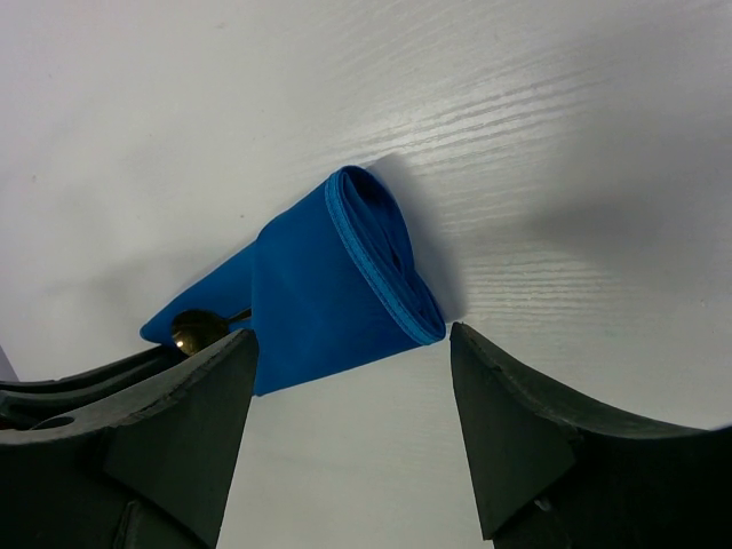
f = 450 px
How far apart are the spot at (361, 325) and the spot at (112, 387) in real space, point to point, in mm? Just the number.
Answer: 176
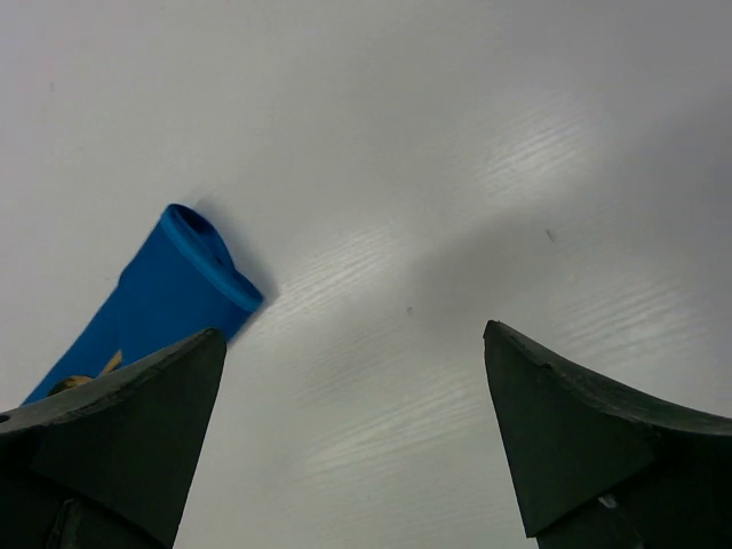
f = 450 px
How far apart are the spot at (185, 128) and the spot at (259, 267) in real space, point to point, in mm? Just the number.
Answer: 109
